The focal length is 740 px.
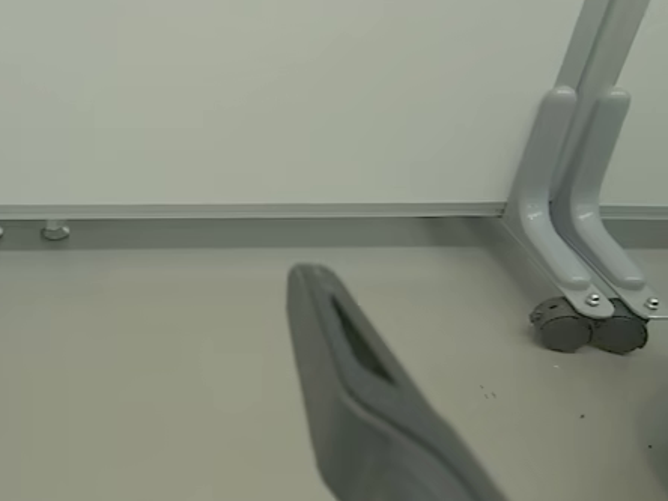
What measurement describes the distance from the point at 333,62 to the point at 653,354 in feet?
1.60

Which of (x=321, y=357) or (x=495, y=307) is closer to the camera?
(x=321, y=357)

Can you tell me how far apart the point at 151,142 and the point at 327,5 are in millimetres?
239

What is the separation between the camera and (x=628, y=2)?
0.91 m

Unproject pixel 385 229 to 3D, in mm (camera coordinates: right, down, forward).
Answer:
(67, -30, 1065)

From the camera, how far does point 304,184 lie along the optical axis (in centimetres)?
92.5

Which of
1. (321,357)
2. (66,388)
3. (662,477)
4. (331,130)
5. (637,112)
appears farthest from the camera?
(637,112)

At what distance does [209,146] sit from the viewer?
0.85 meters

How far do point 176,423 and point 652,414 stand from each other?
492 millimetres

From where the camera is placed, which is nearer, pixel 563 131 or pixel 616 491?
pixel 616 491

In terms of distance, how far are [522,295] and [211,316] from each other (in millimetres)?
387

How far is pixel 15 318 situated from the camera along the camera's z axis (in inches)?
30.49

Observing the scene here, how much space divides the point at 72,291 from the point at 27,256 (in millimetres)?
91

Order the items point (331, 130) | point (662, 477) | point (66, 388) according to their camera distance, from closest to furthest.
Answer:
point (66, 388), point (662, 477), point (331, 130)

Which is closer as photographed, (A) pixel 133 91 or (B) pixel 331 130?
(A) pixel 133 91

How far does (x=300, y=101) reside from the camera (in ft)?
2.82

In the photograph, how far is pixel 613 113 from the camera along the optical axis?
97.6 centimetres

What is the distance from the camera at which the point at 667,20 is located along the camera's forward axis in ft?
3.07

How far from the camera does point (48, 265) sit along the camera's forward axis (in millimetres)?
864

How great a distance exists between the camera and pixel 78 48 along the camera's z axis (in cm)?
74.0

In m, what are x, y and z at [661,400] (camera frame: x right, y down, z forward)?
(0.332, 0.158, 0.889)

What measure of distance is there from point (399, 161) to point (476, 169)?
3.95 inches

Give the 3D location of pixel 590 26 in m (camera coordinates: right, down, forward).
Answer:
(0.276, -0.250, 0.919)
